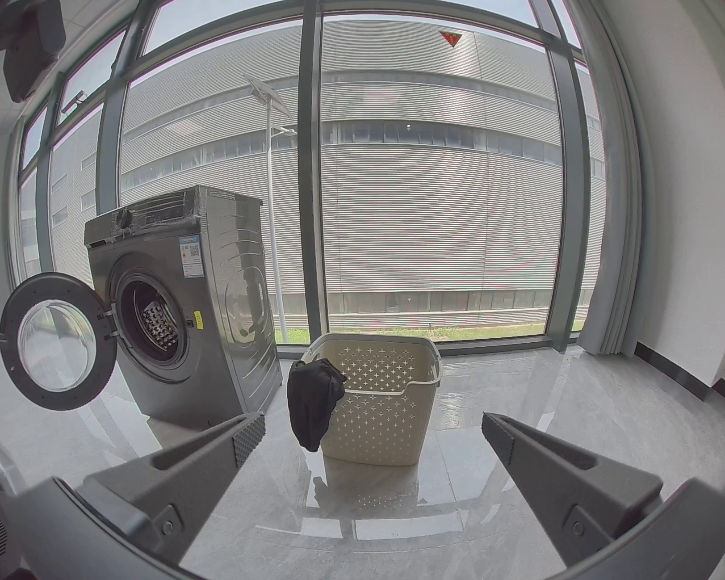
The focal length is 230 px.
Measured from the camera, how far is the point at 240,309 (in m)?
0.70

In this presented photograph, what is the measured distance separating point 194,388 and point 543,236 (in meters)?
1.81

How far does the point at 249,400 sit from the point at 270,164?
1.06m

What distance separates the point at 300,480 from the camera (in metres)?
0.56

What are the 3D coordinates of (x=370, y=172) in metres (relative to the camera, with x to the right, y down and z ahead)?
(0.039, -0.565, 1.050)

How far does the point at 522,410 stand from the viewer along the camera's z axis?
76.9 centimetres

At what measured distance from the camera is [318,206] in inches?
40.77

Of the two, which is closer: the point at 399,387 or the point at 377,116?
the point at 399,387

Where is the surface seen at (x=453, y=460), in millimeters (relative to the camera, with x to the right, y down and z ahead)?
(291, 548, 609)

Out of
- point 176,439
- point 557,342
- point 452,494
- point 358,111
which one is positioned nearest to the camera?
point 452,494

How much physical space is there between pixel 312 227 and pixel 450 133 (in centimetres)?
82.8

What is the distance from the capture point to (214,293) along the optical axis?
56.8 cm

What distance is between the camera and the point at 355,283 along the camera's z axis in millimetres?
1203

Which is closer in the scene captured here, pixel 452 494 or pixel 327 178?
pixel 452 494

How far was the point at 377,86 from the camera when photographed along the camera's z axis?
3.043ft

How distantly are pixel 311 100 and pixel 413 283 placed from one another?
1.01 m

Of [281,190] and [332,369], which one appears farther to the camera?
[281,190]

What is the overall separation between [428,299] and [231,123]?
1.45 meters

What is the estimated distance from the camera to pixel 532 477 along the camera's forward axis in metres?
0.06

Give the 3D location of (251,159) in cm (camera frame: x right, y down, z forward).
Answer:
(-57.6, -67.7, 104.7)

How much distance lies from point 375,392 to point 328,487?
35.3 cm

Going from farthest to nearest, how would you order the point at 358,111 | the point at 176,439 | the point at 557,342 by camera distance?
the point at 557,342
the point at 358,111
the point at 176,439

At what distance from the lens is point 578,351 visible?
43.85 inches
